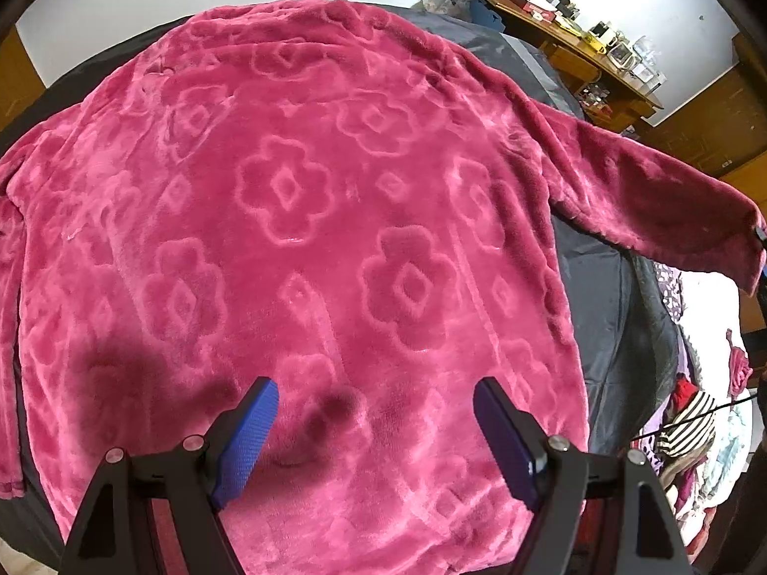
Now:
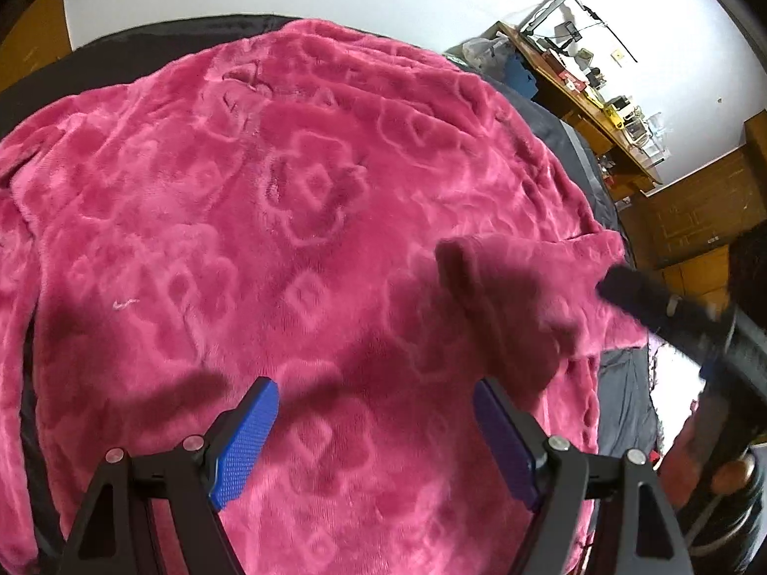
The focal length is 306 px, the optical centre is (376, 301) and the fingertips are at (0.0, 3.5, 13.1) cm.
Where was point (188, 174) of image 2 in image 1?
[115, 142]
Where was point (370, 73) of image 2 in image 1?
[249, 31]
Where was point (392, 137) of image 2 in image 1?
[265, 69]
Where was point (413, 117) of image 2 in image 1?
[280, 48]
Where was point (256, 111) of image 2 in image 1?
[159, 87]
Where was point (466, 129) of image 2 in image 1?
[334, 42]
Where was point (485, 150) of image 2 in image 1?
[359, 52]
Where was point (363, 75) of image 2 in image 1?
[243, 35]
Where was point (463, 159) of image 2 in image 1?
[331, 65]
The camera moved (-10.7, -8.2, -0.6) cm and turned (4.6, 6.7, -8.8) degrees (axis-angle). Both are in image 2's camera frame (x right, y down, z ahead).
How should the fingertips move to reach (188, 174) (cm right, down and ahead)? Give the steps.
In image 1: (115, 142)
Lens distortion: too large to triangulate
Depth by eye ≈ 15.7 cm
Right of the camera ≈ -12.1 cm
Down from the camera ≈ -8.2 cm
From the fingertips = (right, down, depth) − fingertips = (-12.1, -8.2, 15.7) − (0.0, 3.5, 13.1) = (-12.1, -11.7, 2.6) cm
Between the fingers? no
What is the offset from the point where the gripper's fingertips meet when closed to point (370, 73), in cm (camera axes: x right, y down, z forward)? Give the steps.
In image 1: (249, 31)
Lens distortion: too large to triangulate
Depth by eye ≈ 21.0 cm
Right of the camera ≈ -0.5 cm
Down from the camera ≈ -19.8 cm
From the fingertips = (right, down, depth) − fingertips = (-0.5, -19.8, 21.0) − (0.0, 3.5, 13.1) = (-0.5, -23.3, 7.9) cm
Between the fingers? no
